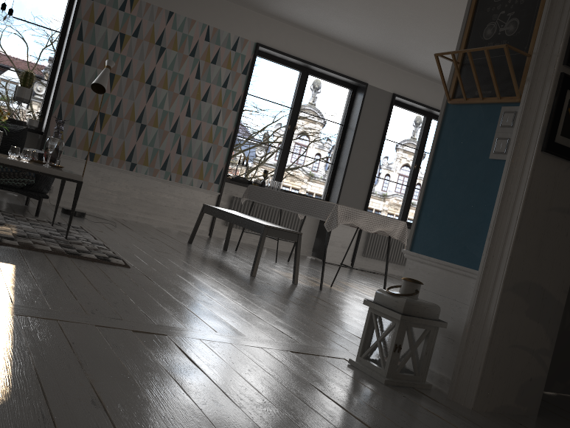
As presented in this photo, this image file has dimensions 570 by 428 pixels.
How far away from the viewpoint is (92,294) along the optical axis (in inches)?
128

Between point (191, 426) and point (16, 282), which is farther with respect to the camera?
point (16, 282)

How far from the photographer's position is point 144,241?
6.14 m

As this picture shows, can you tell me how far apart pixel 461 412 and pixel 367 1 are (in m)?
5.22

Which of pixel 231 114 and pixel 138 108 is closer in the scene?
pixel 138 108

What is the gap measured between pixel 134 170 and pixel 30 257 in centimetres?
422

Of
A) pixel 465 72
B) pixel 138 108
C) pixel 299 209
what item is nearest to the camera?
pixel 465 72

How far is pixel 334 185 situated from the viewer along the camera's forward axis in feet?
31.2

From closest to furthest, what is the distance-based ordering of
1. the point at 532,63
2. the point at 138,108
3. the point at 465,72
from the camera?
the point at 532,63, the point at 465,72, the point at 138,108

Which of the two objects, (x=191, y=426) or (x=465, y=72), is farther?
(x=465, y=72)

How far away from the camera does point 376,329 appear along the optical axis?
3125mm

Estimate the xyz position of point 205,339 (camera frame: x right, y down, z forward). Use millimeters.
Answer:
(-359, 562, 2943)

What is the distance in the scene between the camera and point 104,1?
7.53m

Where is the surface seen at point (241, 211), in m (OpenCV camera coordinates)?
(-0.60, -0.04, 8.91)

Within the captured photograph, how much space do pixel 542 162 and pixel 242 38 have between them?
239 inches

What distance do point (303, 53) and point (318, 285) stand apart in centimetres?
386

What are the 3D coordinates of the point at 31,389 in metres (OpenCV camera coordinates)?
(-0.72, 0.49, 1.83)

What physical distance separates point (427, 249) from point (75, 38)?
5571mm

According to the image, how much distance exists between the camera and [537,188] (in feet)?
9.64

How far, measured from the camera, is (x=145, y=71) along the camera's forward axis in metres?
7.86

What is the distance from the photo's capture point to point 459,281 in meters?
3.18

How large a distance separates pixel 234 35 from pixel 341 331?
5.35 meters

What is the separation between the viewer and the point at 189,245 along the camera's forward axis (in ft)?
22.5
